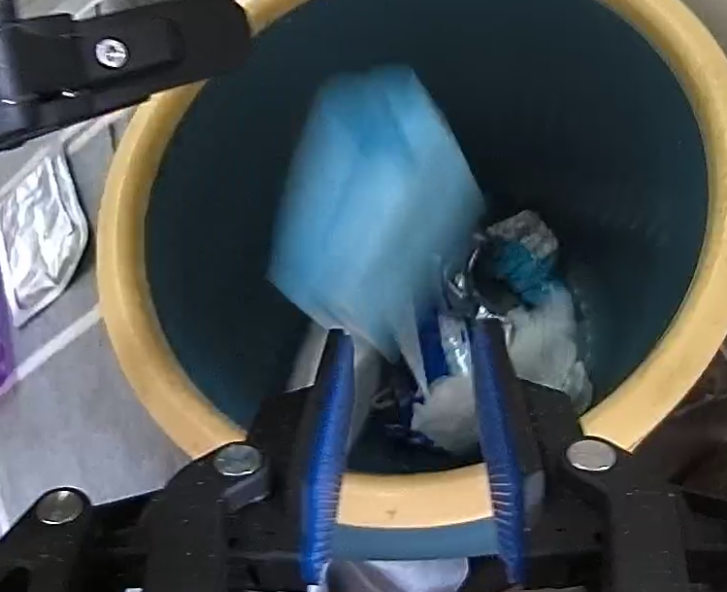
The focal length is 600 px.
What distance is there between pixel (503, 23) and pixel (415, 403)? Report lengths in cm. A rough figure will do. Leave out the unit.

23

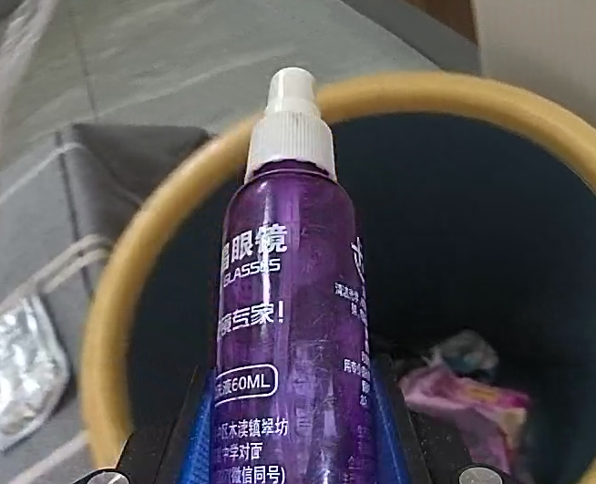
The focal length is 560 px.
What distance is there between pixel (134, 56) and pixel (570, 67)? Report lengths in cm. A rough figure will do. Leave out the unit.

88

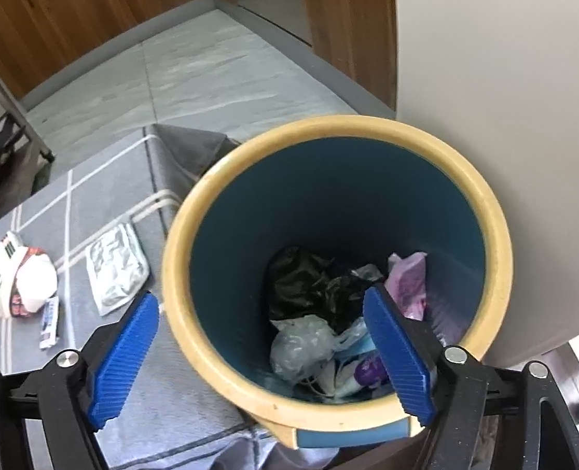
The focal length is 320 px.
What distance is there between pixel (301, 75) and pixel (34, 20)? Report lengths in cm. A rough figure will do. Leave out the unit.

138

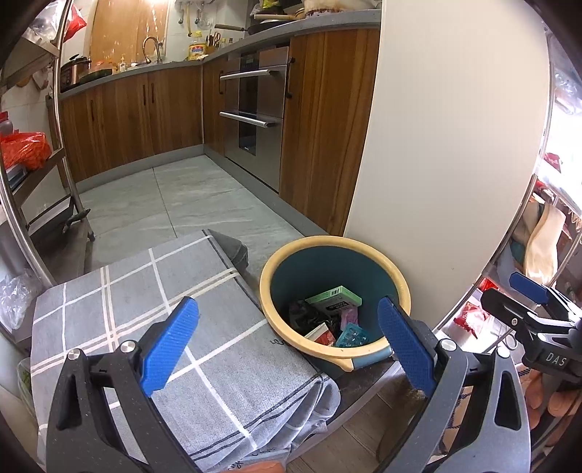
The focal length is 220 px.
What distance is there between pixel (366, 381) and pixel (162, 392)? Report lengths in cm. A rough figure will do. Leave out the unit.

45

